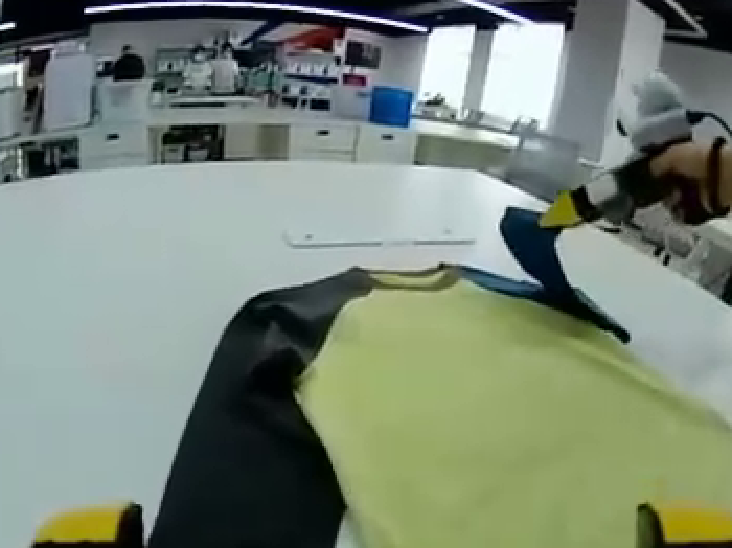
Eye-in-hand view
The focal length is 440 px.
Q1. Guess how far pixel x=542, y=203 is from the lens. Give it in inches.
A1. 41.6

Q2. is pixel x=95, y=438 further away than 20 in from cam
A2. no

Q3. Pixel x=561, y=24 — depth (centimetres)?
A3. 437.6

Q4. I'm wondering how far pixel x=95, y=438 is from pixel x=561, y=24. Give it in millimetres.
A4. 5808

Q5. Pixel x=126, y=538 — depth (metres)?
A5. 0.075

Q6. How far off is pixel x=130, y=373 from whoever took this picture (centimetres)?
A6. 30.9

